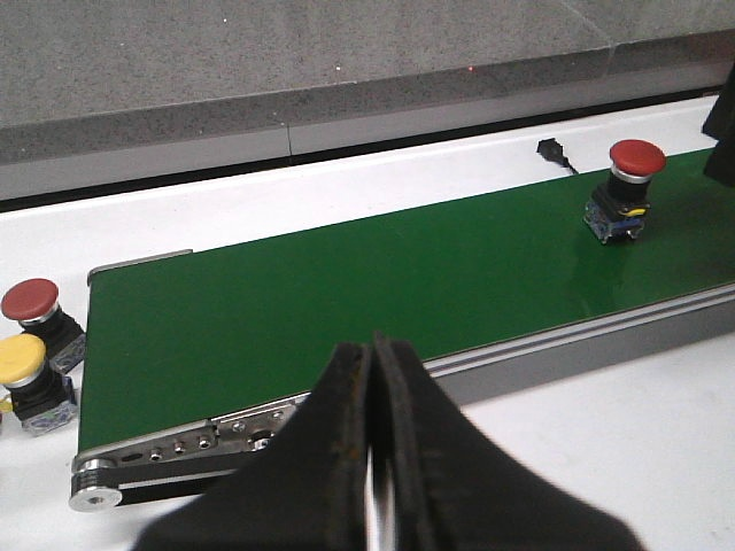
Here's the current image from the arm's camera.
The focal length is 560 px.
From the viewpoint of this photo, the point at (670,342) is 18.2 in away.
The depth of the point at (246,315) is 16.0 in.
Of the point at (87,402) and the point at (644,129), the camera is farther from the point at (644,129).
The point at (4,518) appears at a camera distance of 14.7 in.
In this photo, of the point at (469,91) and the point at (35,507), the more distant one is the point at (469,91).
